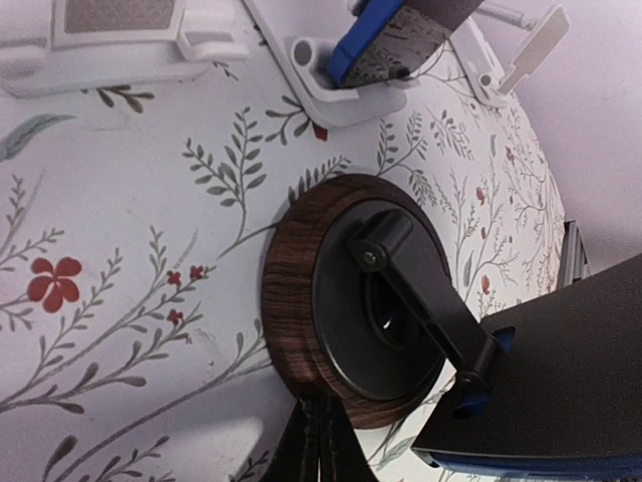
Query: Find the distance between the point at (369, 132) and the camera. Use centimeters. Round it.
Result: 14 centimeters.
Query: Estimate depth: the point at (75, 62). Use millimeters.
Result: 71 millimeters.
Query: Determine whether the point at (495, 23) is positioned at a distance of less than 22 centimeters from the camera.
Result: No.
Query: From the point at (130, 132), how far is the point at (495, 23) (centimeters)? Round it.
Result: 44 centimeters.
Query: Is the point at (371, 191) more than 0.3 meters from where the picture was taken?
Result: No.
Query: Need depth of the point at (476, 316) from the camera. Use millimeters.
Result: 169 millimeters.
